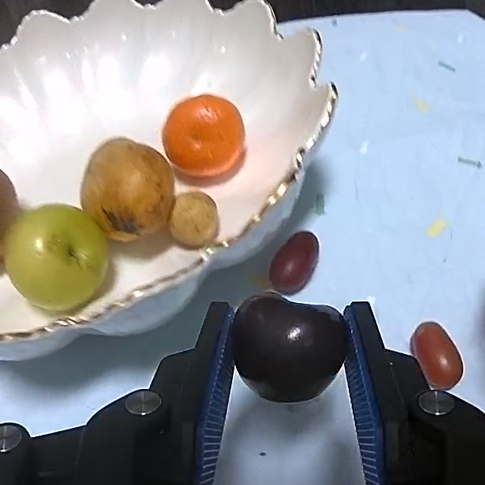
Q1. To pick up the small walnut-like ball at (193,218), how wide is it across?
A1. roughly 2.4 cm

Q2. So how far is the green apple at (56,256) from the small mandarin at (205,136)?
A2. roughly 9.8 cm

Q3. closest to cam between the dark plum at (291,347) and the small mandarin at (205,136)?
A3. the dark plum

Q4. Which lies at a shorter distance from the camera: the green apple at (56,256) or the blue tablecloth at (409,151)?
A4. the green apple

Q5. ok so the brown pear-like fruit at (127,189) and the white scalloped bowl at (51,90), which one is further away from the camera in this shot
A5. the white scalloped bowl

